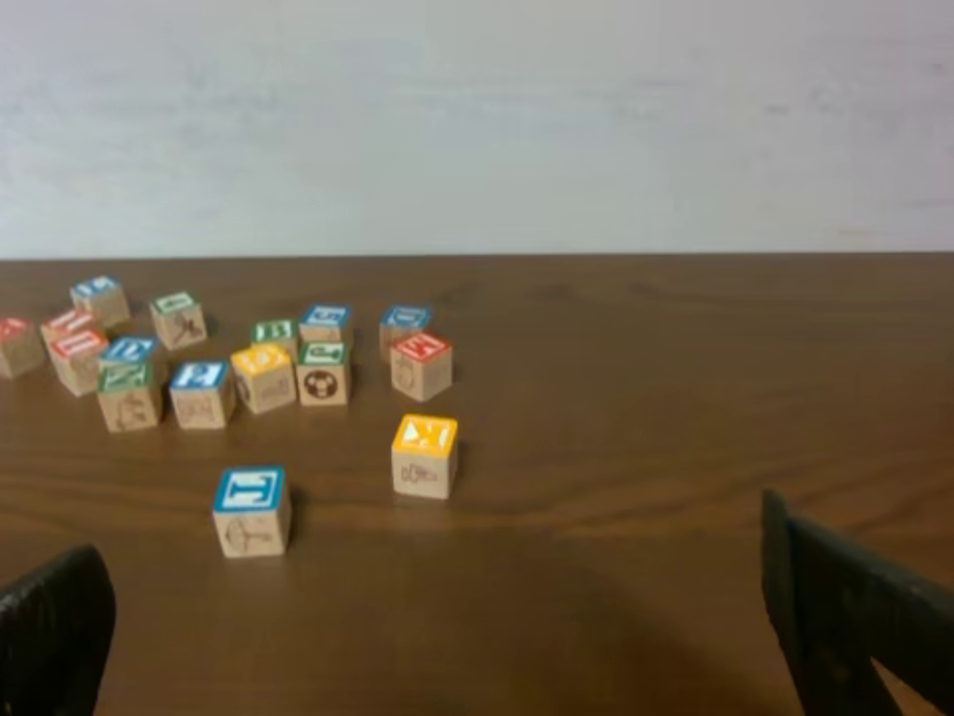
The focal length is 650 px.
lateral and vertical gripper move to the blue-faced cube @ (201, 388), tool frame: 12.9 cm left, 10.4 cm down.
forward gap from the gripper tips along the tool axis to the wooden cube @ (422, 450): 20.8 cm.
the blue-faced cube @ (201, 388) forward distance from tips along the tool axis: 26.4 cm.
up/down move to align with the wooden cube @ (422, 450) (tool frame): 11.0 cm down.
